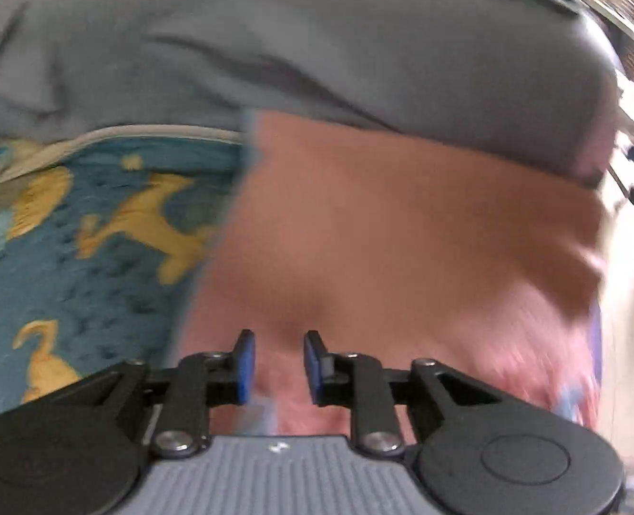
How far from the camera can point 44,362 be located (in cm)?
16.2

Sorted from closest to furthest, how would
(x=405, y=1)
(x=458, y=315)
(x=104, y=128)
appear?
(x=405, y=1)
(x=458, y=315)
(x=104, y=128)

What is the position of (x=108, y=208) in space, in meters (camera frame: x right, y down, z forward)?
(-0.146, -0.034, 0.219)

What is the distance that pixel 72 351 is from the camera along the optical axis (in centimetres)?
16.8

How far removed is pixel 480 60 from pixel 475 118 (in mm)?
37

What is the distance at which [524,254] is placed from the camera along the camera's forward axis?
0.676 feet

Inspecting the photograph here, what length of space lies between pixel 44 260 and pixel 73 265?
29 mm

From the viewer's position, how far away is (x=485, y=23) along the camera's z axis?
0.142m

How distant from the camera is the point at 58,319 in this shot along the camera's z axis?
0.177m

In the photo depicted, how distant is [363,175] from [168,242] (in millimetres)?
125

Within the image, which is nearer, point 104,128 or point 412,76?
point 412,76

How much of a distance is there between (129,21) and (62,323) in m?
0.191

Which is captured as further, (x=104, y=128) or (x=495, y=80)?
(x=104, y=128)

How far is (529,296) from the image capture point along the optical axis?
0.197 m

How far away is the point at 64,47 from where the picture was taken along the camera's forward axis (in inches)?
6.50

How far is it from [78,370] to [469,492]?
0.201 metres

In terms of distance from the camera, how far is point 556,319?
191 millimetres

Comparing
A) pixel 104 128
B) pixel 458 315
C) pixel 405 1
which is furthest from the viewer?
pixel 104 128

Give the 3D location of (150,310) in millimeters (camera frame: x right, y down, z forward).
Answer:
(-95, 31, 187)

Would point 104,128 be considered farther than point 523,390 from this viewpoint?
Yes

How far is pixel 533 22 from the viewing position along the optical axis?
0.136 metres

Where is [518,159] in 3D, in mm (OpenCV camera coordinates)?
(137, -63, 204)

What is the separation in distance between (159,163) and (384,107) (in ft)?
0.541
